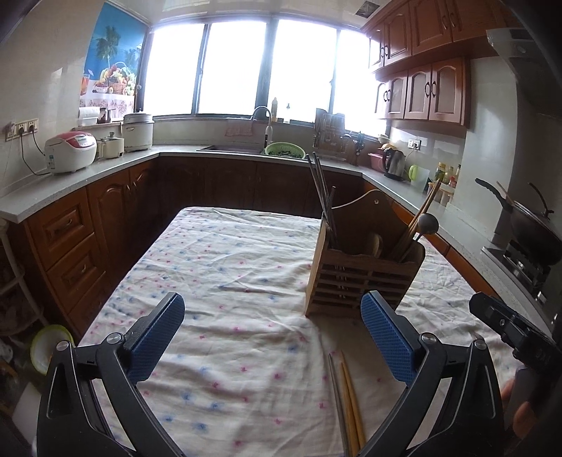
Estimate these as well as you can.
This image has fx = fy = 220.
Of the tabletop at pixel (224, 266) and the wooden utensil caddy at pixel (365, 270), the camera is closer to the wooden utensil caddy.
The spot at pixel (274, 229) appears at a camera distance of 21.1 inches.
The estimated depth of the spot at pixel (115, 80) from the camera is 48.2 inches.
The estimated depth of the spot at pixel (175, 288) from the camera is 12.3 inches.
